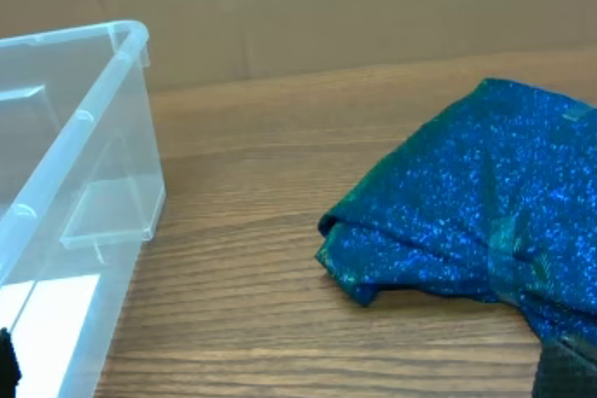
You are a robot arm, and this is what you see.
Query: I'd like the distance from the camera to the sparkly fabric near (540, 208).
Result: It's about 12.5 inches away.
Query: Could you tell me how far to the left or right the sparkly fabric is from the fingers?
Result: For the sparkly fabric: 5.9 inches to the right.
